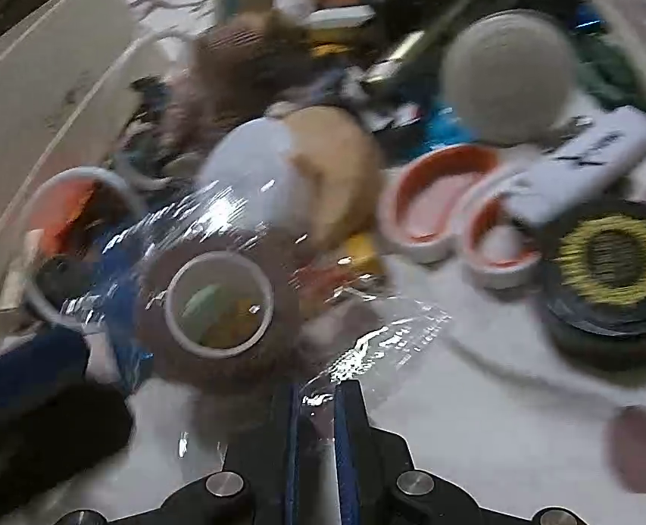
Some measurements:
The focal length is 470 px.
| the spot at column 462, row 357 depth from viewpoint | 11.6 cm |
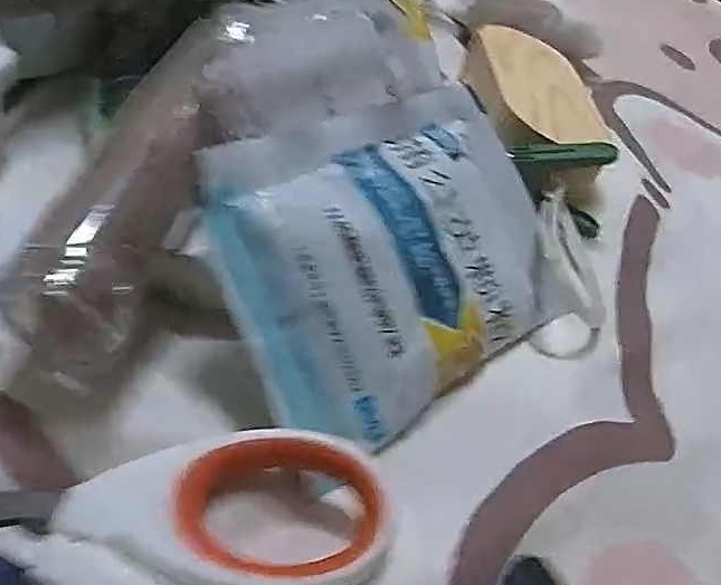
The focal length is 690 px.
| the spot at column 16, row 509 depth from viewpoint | 9.1 cm |
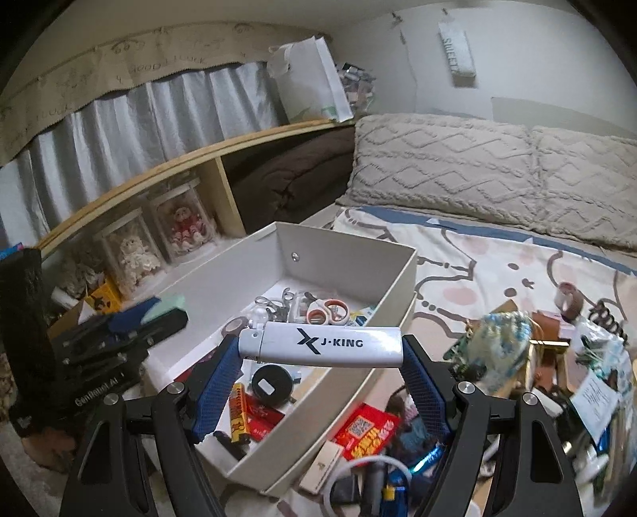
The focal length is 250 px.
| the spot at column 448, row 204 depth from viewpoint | 58.7 cm |
